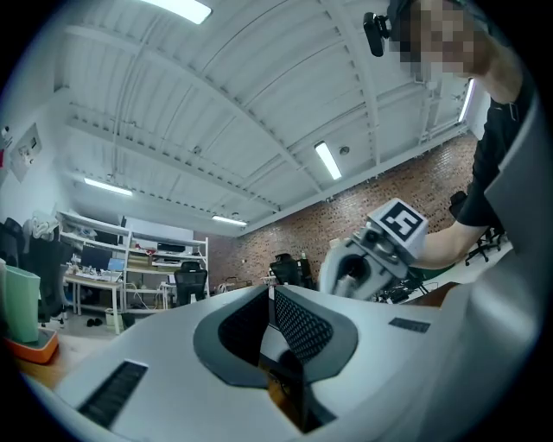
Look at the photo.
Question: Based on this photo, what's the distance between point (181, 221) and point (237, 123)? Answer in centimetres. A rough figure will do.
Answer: About 399cm.

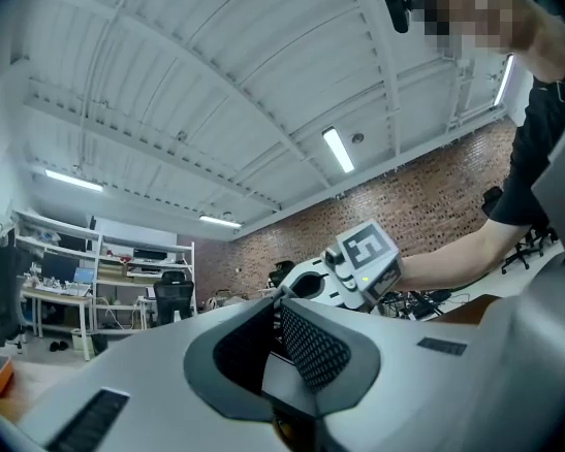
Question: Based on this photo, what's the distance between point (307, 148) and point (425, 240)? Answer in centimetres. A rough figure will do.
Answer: About 313cm.

